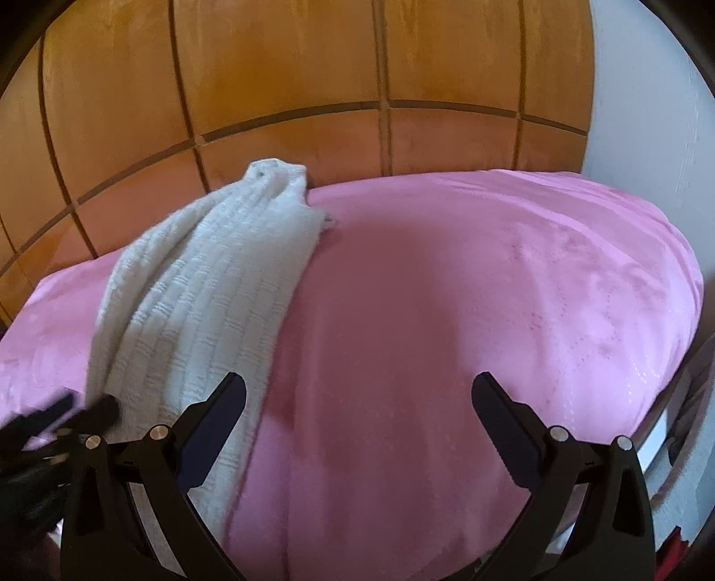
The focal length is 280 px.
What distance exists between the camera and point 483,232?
1.059ft

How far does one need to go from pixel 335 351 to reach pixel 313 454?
81 mm

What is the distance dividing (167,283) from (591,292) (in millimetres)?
411

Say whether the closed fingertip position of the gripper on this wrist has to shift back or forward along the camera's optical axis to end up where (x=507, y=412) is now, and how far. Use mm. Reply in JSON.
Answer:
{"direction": "back", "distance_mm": 53}

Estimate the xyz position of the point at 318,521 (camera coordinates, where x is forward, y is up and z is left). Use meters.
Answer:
(0.120, -0.130, 0.021)

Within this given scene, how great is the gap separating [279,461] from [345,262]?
21.2cm

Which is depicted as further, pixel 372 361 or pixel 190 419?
pixel 372 361

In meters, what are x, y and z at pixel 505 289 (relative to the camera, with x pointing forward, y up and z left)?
(0.241, 0.009, -0.148)

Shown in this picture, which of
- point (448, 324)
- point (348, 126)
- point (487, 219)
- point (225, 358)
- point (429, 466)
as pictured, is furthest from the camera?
point (348, 126)

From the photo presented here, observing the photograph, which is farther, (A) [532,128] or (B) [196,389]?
(A) [532,128]

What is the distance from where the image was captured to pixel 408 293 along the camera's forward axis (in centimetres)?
25.2

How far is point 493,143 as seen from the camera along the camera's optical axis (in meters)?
0.541

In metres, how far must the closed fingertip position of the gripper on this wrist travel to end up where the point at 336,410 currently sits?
0.057

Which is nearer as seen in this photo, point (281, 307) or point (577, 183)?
point (281, 307)

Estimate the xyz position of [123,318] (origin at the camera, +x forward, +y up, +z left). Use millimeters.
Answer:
(147, -14, 169)

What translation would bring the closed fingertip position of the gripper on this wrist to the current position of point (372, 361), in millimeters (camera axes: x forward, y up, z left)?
(68, -9, -12)

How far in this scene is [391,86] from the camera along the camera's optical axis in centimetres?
42.0

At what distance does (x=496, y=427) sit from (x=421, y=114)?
593mm

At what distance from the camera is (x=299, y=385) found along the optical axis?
186 mm

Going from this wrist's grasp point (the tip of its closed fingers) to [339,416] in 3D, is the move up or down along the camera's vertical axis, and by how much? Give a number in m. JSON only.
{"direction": "down", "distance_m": 0.040}

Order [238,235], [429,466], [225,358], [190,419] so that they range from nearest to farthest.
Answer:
[190,419] < [429,466] < [225,358] < [238,235]

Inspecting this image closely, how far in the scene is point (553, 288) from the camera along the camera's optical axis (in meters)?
0.234

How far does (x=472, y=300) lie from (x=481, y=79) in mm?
560

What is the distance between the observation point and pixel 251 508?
125mm

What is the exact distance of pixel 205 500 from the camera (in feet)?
0.377

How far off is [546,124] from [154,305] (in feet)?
3.009

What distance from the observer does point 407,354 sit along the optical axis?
0.200 meters
